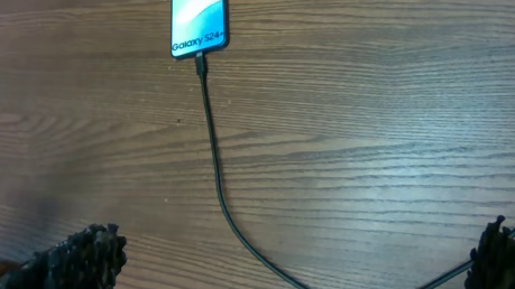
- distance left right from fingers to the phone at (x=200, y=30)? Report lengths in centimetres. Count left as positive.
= 11.9
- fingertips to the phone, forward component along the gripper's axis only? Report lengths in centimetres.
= 34.8
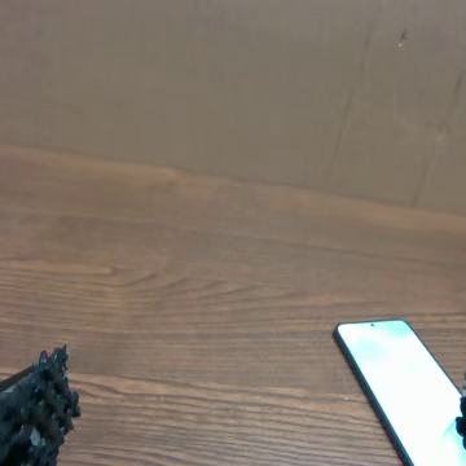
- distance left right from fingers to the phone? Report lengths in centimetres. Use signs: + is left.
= -10.5
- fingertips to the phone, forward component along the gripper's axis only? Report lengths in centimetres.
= 16.9
